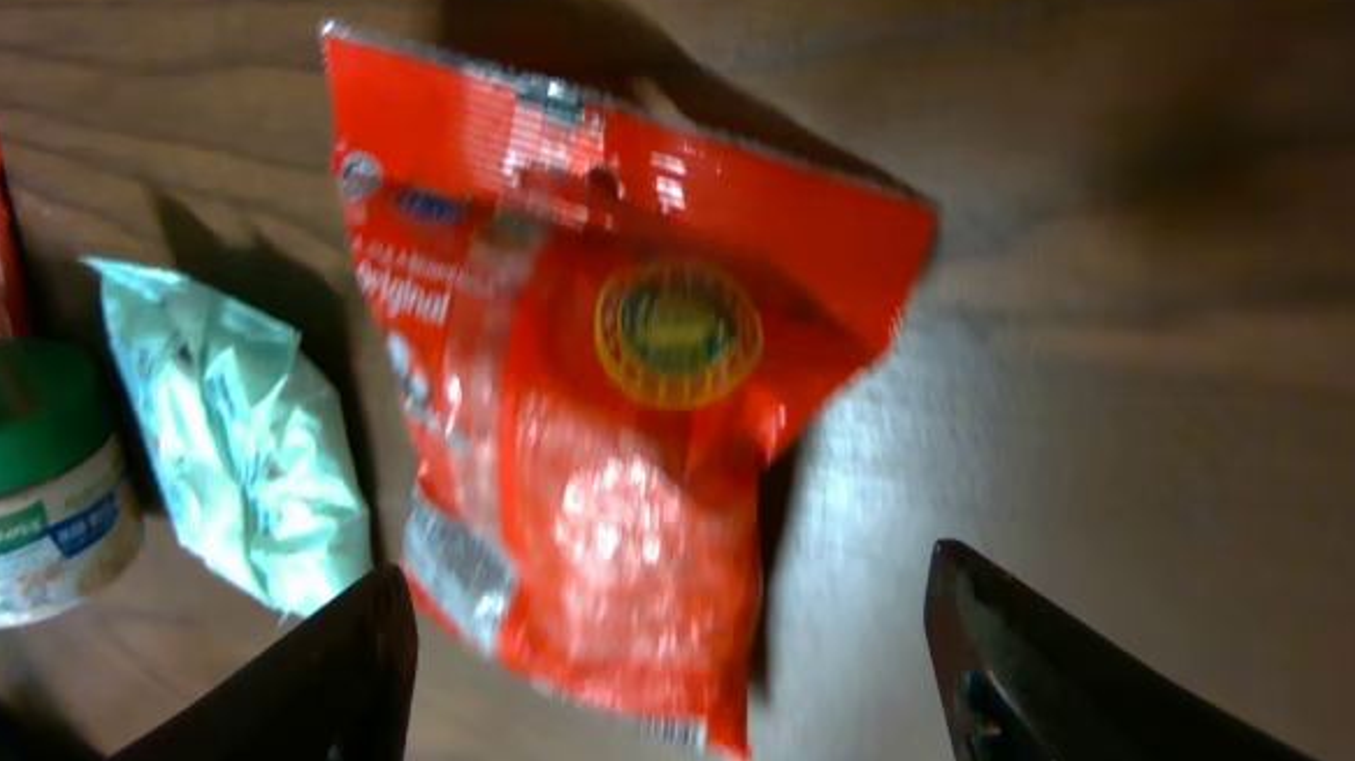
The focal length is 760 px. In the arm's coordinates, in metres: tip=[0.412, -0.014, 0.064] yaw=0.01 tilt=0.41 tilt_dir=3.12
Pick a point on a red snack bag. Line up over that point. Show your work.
Red snack bag: pixel (636, 284)
Where the gripper would land: (753, 448)
Offset right in the picture ≈ -0.024 m
Offset up in the picture ≈ 0.025 m
Picture right, in the arm's axes = (cos(yaw), sin(yaw)) = (cos(0.01), sin(0.01)) = (1.000, 0.010)
Picture up, in the arm's axes = (-sin(yaw), cos(yaw)) = (-0.010, 1.000)
Move = offset right · picture right + offset up · picture up = -0.024 · (1.000, 0.010) + 0.025 · (-0.010, 1.000) = (-0.024, 0.025) m
Goal = tip + move = (0.412, -0.014) + (-0.024, 0.025) = (0.388, 0.011) m
Distance to move = √((-0.024)² + 0.025²) = 0.035 m
Lined up already (within 0.02 m)? 0.035 ≥ 0.02, so no
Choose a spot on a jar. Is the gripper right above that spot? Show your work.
Jar: pixel (26, 509)
Where the gripper would land: (753, 448)
Offset right in the picture ≈ -0.242 m
Offset up in the picture ≈ -0.081 m
Picture right, in the arm's axes = (cos(yaw), sin(yaw)) = (cos(0.01), sin(0.01)) = (1.000, 0.010)
Picture up, in the arm's axes = (-sin(yaw), cos(yaw)) = (-0.010, 1.000)
Move = offset right · picture right + offset up · picture up = -0.242 · (1.000, 0.010) + (-0.081) · (-0.010, 1.000) = (-0.241, -0.083) m
Goal = tip + move = (0.412, -0.014) + (-0.241, -0.083) = (0.171, -0.097) m
Distance to move = √((-0.241)² + (-0.083)²) = 0.255 m
Lined up (within 0.02 m)? 0.255 ≥ 0.02, so no
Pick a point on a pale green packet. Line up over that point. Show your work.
Pale green packet: pixel (233, 400)
Where the gripper would land: (753, 448)
Offset right in the picture ≈ -0.147 m
Offset up in the picture ≈ -0.028 m (as if seen from straight overhead; perspective puts the point's pixel above the landing spot)
Picture right, in the arm's axes = (cos(yaw), sin(yaw)) = (cos(0.01), sin(0.01)) = (1.000, 0.010)
Picture up, in the arm's axes = (-sin(yaw), cos(yaw)) = (-0.010, 1.000)
Move = offset right · picture right + offset up · picture up = -0.147 · (1.000, 0.010) + (-0.028) · (-0.010, 1.000) = (-0.147, -0.029) m
Goal = tip + move = (0.412, -0.014) + (-0.147, -0.029) = (0.265, -0.043) m
Distance to move = √((-0.147)² + (-0.029)²) = 0.150 m
Lined up already (within 0.02 m)? 0.150 ≥ 0.02, so no
